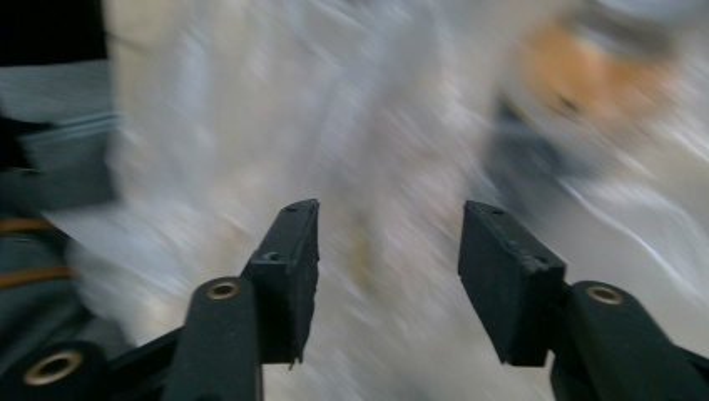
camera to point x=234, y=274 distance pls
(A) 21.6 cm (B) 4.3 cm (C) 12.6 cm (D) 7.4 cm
(A) 21.6 cm
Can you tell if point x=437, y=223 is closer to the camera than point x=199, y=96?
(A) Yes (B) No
(A) Yes
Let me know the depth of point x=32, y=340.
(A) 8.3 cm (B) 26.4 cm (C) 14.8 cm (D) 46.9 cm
(B) 26.4 cm
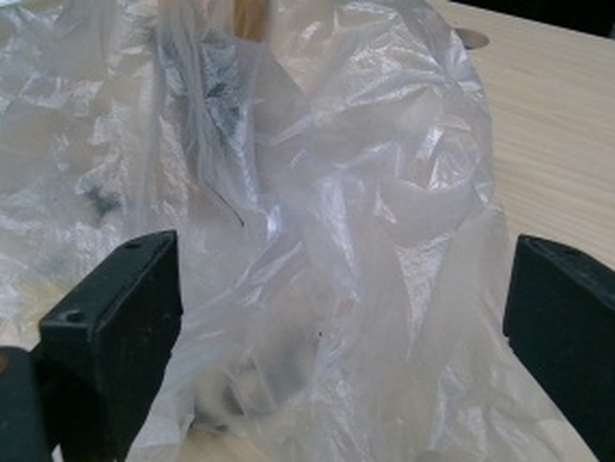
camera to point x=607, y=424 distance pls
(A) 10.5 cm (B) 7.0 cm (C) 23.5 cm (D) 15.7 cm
(B) 7.0 cm
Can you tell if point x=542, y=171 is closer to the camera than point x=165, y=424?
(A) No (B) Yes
(A) No
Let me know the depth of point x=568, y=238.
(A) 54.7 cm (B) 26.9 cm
(B) 26.9 cm
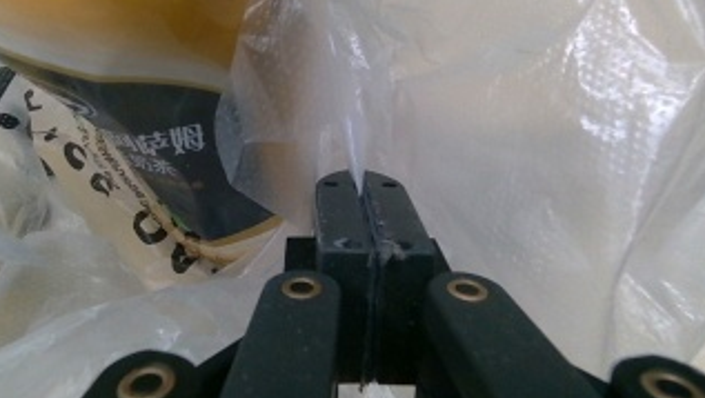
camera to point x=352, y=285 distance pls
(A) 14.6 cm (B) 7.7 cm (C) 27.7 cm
(B) 7.7 cm
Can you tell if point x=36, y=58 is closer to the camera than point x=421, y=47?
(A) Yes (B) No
(A) Yes
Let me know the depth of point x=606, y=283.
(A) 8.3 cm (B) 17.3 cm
(B) 17.3 cm
